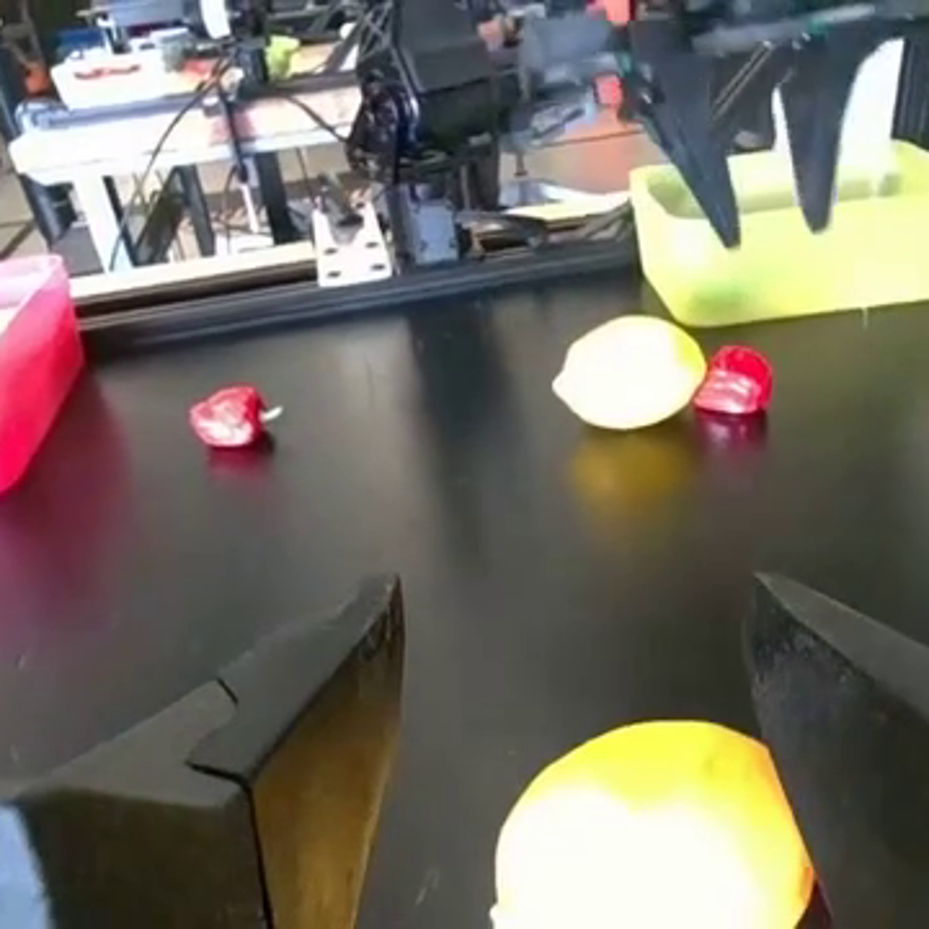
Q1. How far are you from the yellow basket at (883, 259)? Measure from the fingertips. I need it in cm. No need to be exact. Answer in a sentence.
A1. Measured from the fingertips, the yellow basket at (883, 259) is 44 cm away.

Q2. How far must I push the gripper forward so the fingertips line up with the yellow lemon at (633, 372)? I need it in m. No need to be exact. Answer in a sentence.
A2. Looking down the gripper's axis, the fingertips are behind the yellow lemon at (633, 372) by 0.28 m.

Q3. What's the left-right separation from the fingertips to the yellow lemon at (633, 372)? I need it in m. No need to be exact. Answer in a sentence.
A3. The sideways correction needed to align the end effector with the yellow lemon at (633, 372) is 0.05 m to the right.

